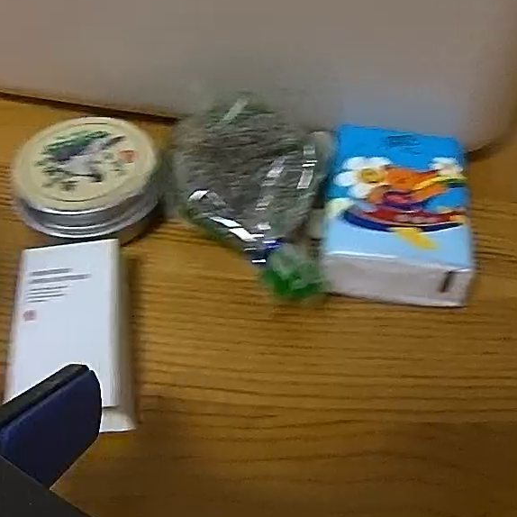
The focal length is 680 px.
* **the blue carton at (398, 203) breadth (cm):** 5
* **the white box at (68, 288) depth (from camera) (cm):** 19
* **straight-line distance the white box at (68, 288) to the blue carton at (398, 203) (cm):** 11
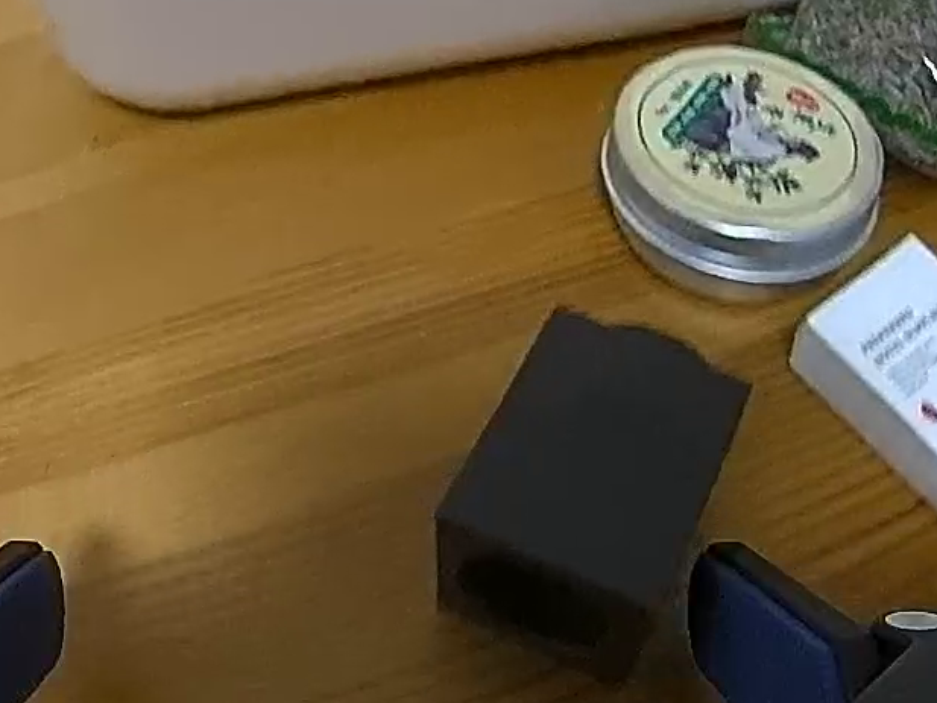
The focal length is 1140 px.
* **the black box at (571, 517) breadth (cm):** 3
* **the black box at (571, 517) depth (from camera) (cm):** 14
